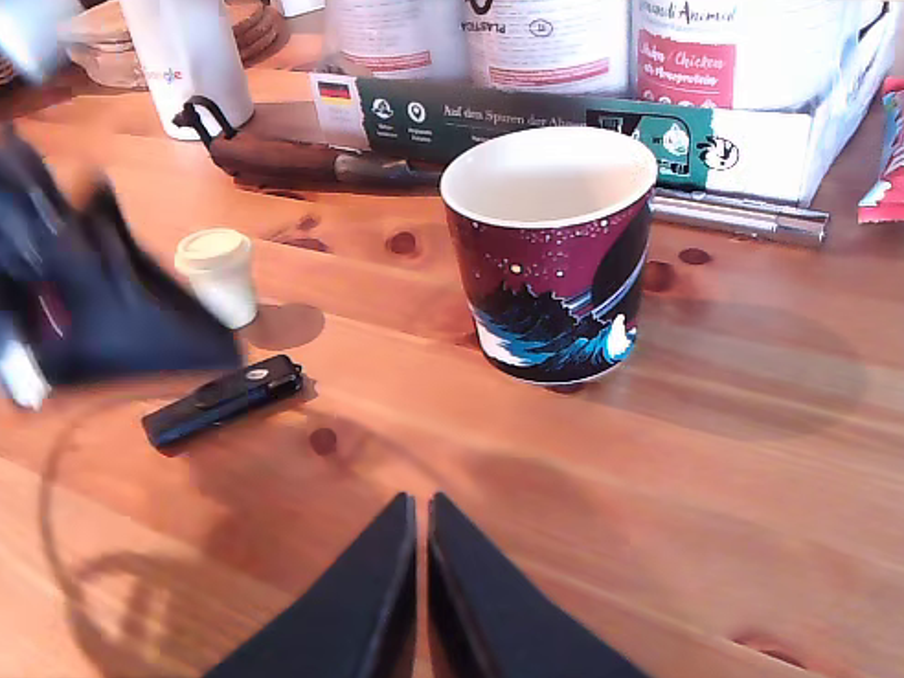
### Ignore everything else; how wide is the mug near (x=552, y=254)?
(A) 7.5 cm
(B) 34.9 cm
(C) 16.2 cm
A

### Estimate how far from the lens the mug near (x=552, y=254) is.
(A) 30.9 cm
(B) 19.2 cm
A

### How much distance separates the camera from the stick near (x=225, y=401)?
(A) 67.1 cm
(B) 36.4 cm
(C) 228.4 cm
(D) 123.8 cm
B

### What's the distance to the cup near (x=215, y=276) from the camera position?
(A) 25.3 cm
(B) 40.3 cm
B

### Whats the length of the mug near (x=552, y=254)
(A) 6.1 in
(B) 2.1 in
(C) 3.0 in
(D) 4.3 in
D

